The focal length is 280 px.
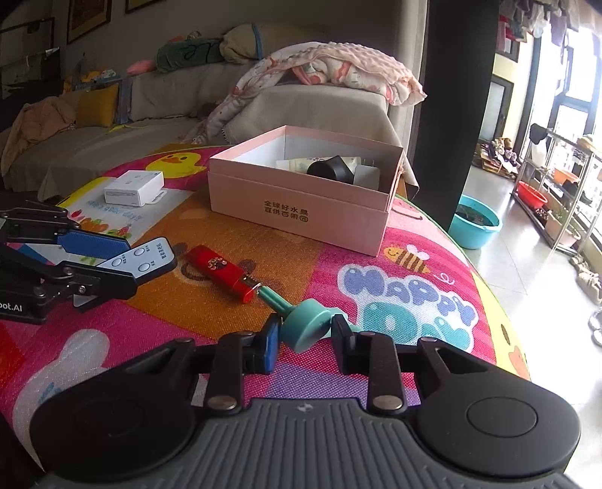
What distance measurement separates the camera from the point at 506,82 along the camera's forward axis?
226.6cm

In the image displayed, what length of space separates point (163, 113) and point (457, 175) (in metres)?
1.425

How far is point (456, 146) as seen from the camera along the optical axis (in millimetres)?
888

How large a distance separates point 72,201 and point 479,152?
3469 mm

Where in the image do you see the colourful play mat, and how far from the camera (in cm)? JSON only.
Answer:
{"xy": [414, 296], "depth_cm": 23.1}

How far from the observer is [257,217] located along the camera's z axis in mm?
300

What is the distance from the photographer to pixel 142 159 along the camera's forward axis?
469 mm

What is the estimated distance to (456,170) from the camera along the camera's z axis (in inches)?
37.37

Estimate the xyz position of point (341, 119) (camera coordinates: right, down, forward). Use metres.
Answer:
(0.069, -0.250, 0.479)

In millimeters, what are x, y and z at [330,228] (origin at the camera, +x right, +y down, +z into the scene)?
(26, -24, 273)

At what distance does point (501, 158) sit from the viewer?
2.523m

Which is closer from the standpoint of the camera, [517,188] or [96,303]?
[96,303]

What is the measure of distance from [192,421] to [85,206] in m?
0.415

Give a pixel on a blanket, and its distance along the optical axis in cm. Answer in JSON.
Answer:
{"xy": [327, 71], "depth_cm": 48.2}

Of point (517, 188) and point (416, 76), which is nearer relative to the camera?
point (416, 76)

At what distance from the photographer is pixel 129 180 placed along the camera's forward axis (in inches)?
13.08

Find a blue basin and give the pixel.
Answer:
[476,222]

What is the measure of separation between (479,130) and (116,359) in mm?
1173

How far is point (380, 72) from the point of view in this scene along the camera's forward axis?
18.74 inches

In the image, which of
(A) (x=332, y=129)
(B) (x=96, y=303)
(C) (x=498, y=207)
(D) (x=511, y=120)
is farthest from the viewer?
(D) (x=511, y=120)
